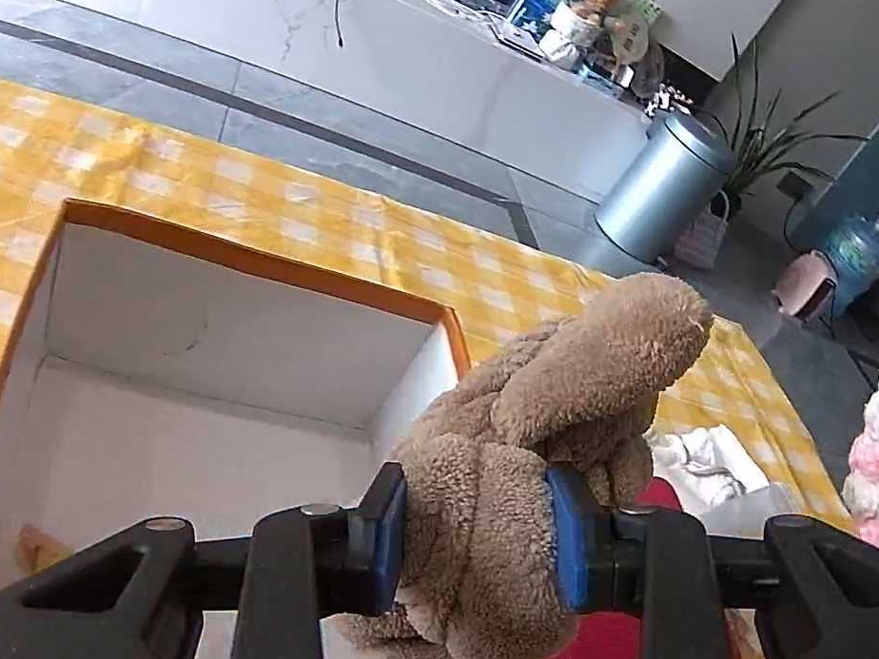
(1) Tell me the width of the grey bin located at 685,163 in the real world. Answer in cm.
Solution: approximately 23.9 centimeters
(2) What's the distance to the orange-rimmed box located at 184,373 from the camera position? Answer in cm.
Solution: approximately 37.2 centimeters
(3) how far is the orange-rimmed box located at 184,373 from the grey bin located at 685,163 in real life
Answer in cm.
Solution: approximately 170.4 centimeters
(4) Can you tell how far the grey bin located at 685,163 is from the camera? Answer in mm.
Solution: approximately 1858 millimeters
